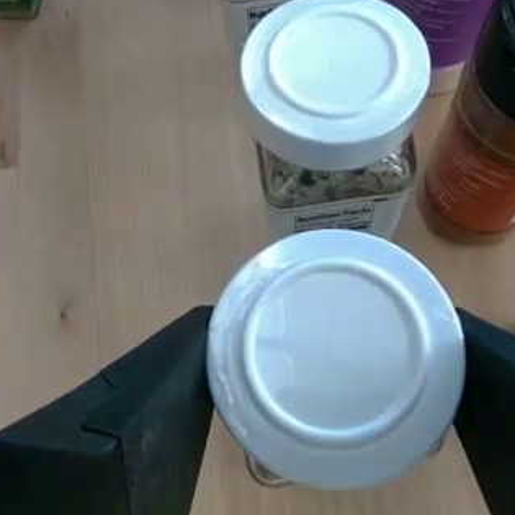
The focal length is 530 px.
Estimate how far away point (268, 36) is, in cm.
12.8
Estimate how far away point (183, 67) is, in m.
0.260
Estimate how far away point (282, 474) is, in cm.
8.4
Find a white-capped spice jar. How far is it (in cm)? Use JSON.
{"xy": [337, 355], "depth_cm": 8.9}
